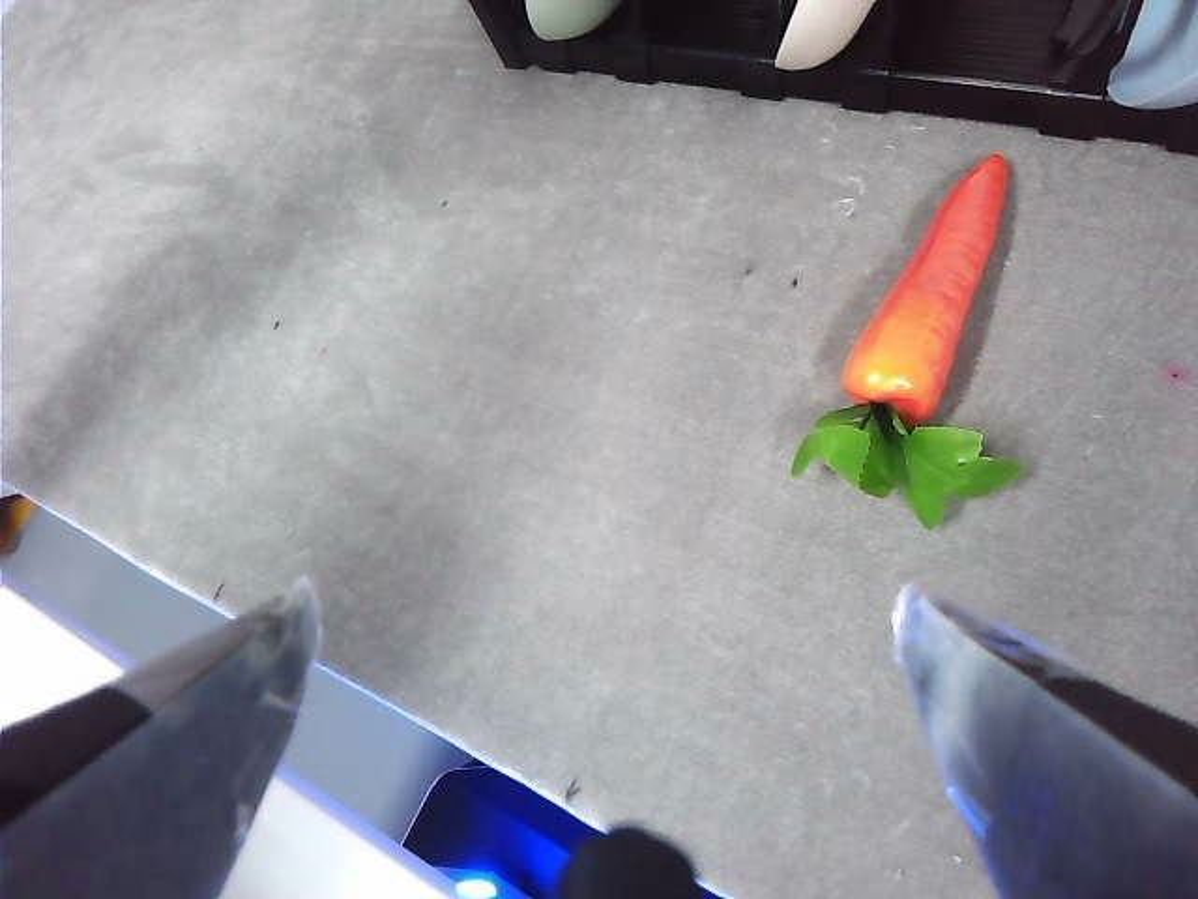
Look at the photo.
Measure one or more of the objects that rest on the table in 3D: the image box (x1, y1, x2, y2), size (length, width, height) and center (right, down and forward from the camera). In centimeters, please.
1. orange toy carrot: [792, 154, 1022, 528]; [17.0, 7.2, 4.9]; [14.9, -5.1, 34.0] cm

